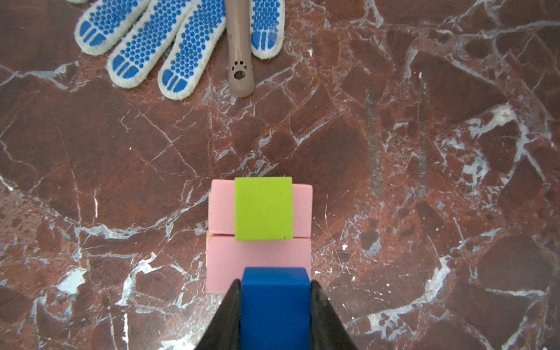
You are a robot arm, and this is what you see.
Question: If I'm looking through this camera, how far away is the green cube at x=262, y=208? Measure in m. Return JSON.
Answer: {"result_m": 0.102}

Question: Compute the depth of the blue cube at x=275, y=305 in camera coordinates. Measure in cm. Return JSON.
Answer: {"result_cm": 8.4}

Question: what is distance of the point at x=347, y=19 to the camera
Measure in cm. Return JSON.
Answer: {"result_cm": 17.7}

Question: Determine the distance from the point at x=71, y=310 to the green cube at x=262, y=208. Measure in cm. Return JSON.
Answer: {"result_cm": 16.8}

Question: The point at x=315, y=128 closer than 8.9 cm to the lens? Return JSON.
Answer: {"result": false}

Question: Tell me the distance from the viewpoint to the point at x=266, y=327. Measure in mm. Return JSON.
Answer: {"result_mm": 83}

